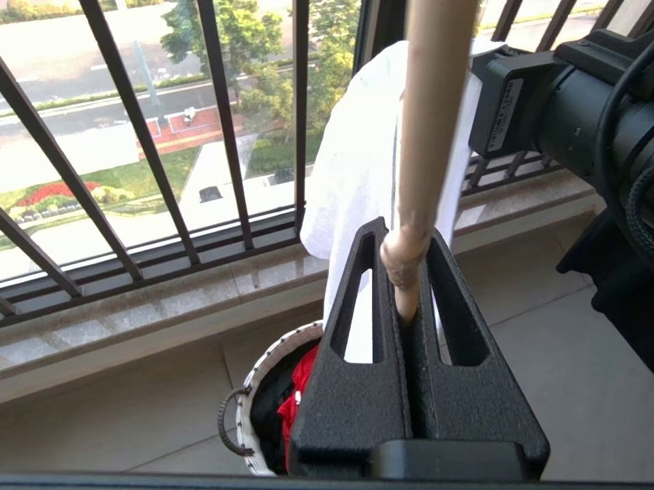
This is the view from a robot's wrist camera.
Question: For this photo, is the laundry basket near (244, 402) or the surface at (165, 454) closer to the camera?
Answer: the laundry basket near (244, 402)

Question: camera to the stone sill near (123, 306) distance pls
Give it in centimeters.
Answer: 108.3 centimeters

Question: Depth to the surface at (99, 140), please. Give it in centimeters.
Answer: 74.8 centimeters

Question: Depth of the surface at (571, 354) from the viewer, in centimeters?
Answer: 138.9 centimeters

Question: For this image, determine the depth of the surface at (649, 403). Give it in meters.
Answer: 1.314 meters

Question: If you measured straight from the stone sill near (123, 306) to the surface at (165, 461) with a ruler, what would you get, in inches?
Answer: 15.9 inches

